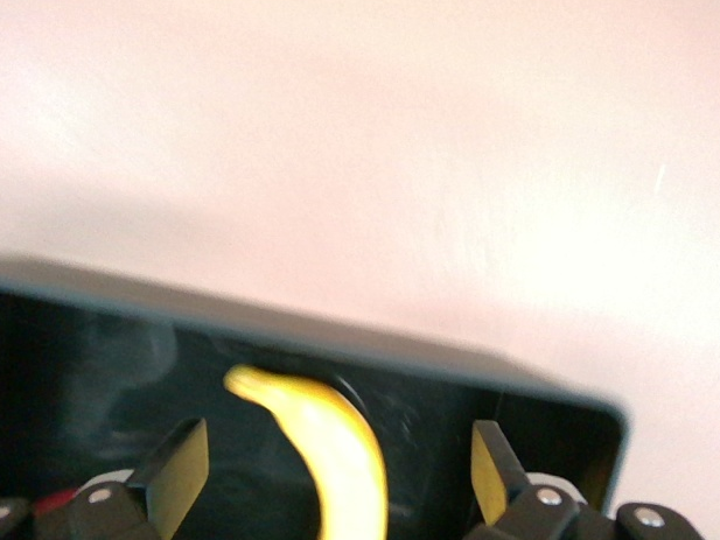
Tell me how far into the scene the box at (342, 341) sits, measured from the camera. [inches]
10.7 inches.

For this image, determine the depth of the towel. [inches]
No towel in view.

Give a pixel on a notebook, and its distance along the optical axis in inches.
Not in frame.

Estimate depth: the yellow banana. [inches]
9.7 inches.

